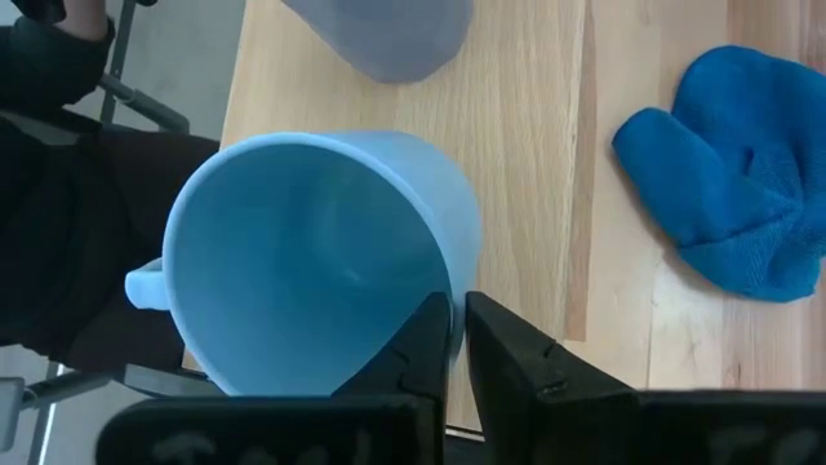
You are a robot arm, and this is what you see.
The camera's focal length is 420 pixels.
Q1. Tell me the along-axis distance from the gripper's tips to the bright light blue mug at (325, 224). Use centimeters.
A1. About 5.6 centimeters.

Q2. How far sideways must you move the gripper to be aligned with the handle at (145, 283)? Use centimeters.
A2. 8.5 centimeters left, more or less.

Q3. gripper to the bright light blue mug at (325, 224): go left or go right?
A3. Confirmed: left.

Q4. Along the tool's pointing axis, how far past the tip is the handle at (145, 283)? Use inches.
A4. 0.3 inches forward.

